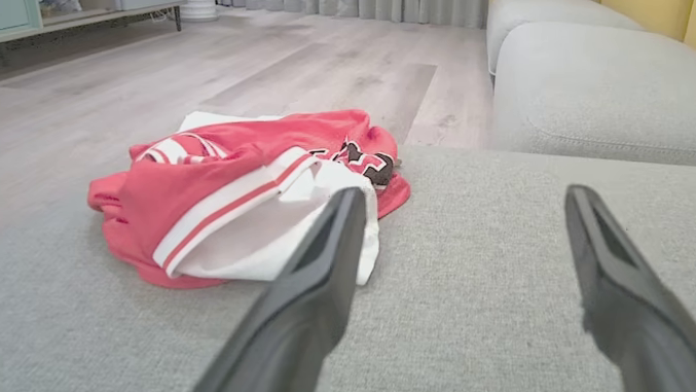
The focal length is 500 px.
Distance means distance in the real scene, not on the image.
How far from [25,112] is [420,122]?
1215 mm

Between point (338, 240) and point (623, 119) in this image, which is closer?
point (338, 240)

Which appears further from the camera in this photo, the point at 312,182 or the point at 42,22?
the point at 42,22

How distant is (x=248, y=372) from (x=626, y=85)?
850 mm

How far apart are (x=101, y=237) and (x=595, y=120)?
587 mm

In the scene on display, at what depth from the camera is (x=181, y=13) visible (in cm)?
316.3

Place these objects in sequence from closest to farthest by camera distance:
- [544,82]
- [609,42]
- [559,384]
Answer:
1. [559,384]
2. [544,82]
3. [609,42]

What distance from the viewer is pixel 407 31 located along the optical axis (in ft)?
10.74

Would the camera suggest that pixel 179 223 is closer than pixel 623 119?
Yes

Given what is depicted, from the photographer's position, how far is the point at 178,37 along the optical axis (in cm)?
283.1

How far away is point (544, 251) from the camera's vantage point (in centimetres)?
30.6

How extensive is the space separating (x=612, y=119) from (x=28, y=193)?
1229 mm

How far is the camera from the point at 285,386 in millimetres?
71

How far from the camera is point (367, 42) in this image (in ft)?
9.46

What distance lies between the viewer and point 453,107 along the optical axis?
180.8 centimetres

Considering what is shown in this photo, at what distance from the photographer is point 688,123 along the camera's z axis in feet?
2.04

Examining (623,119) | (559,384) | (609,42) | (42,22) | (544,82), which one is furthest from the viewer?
(42,22)

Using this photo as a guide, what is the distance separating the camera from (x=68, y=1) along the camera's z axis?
2.42 meters

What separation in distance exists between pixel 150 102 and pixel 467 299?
1.75 meters

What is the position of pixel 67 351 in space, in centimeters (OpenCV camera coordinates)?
(-13.1, 7.4, 27.5)

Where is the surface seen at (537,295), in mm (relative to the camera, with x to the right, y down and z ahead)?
(105, 57, 271)

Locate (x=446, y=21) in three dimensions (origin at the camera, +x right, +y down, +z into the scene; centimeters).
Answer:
(71.8, -129.4, 358.7)

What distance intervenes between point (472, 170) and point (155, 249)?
0.829ft
